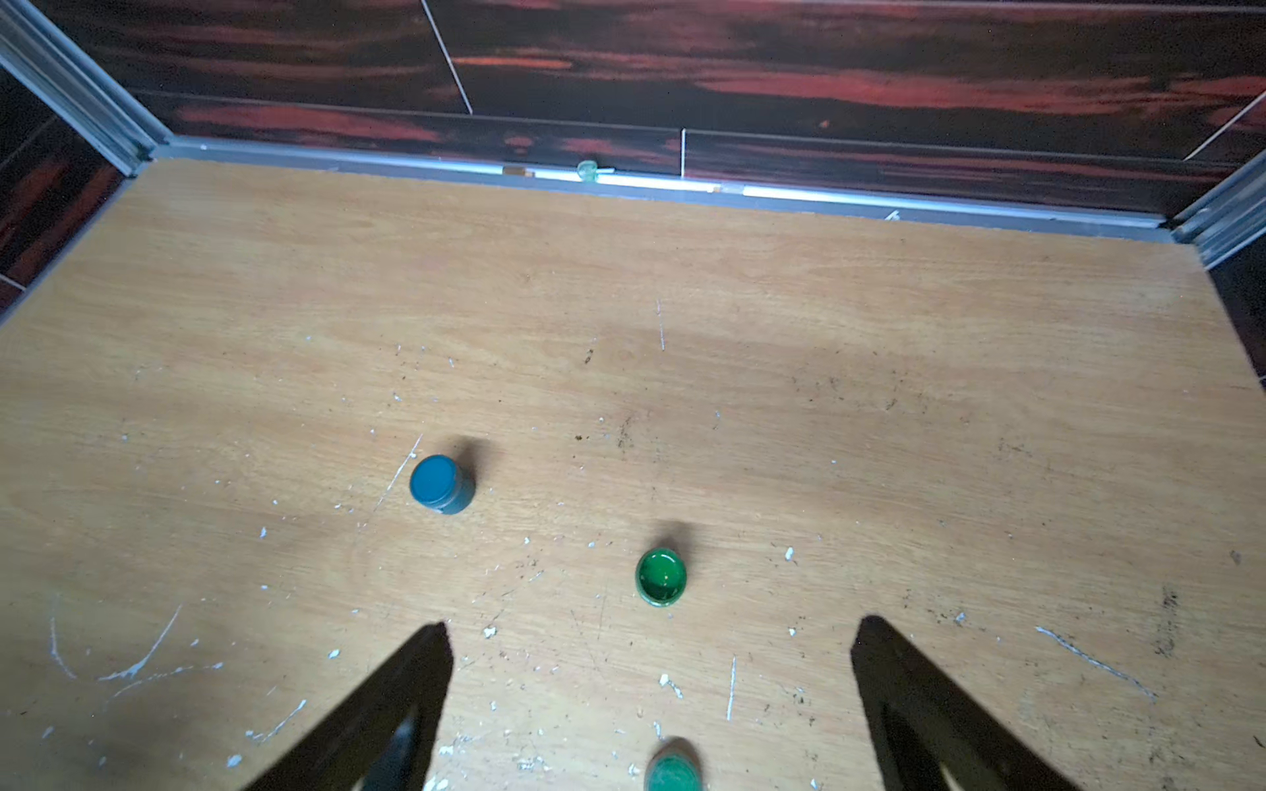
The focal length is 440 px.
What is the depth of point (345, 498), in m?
0.340
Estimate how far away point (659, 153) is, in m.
0.470
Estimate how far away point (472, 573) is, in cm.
31.3
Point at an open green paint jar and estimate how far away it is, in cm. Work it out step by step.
Pixel: (661, 577)
Edge pixels: (635, 577), (687, 577)
Apparent size = 687 - 635 = 52 px
Physical size ≈ 3.3 cm
Depth = focal length × physical size / apparent size = 440 × 3.3 / 52 = 27.9 cm
